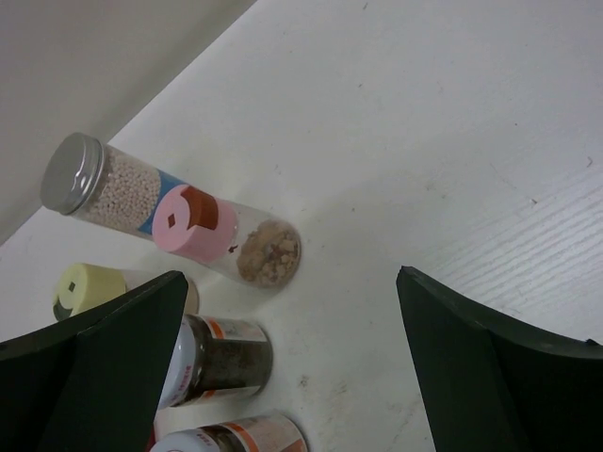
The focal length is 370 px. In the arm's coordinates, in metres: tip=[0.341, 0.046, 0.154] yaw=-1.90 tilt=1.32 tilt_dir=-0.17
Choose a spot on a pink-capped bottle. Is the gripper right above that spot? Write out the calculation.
Pink-capped bottle: at (231, 237)
Spot straight below the gripper: (402, 319)
Error right in the image: about -0.085 m
Error up in the image: about 0.052 m
Image right, in the arm's axes = (cos(yaw), sin(yaw)) = (cos(-1.90), sin(-1.90)) = (-0.323, -0.946)
Image up, in the arm's axes = (-sin(yaw), cos(yaw)) = (0.946, -0.323)
Move = error right * image right + error up * image up = -0.085 * (-0.323, -0.946) + 0.052 * (0.946, -0.323) = (0.077, 0.064) m
Goal = tip + move = (0.341, 0.046) + (0.077, 0.064) = (0.418, 0.110) m
Length of the move = sqrt(0.077^2 + 0.064^2) = 0.100 m
Lined up (within 0.02 m)? 0.100 >= 0.02, so no
